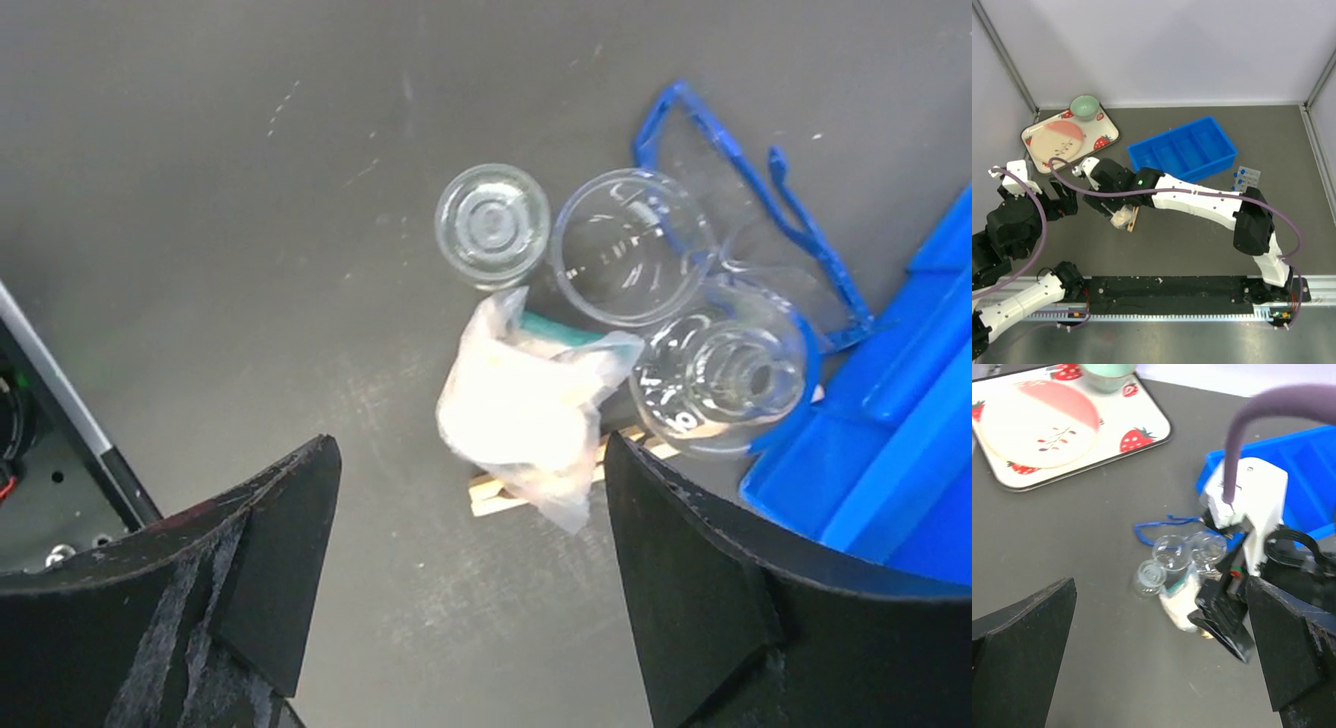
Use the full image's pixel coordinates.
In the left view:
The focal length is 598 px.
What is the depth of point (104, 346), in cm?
29.4
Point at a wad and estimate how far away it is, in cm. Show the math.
Pixel: (516, 402)
Edge pixels: (449, 374), (598, 429)
Apparent span = √((598 − 449)² + (429 − 374)²) = 159 px
Real span ≈ 7.1 cm
Distance from the camera = focal length × real span ÷ apparent span = 598 × 7.1 ÷ 159 = 26.7 cm
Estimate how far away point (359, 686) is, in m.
0.315
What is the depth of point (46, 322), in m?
0.292
